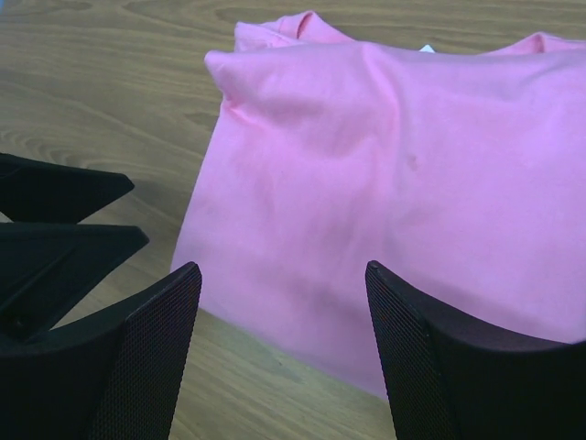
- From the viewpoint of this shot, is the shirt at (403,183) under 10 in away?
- Yes
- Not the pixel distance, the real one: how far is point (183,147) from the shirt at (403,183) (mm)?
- 197 mm
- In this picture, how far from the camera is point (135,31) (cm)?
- 35.2 cm
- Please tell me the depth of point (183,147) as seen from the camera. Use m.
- 0.311 m
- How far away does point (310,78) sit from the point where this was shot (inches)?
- 8.3 in
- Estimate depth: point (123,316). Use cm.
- 9.0 cm
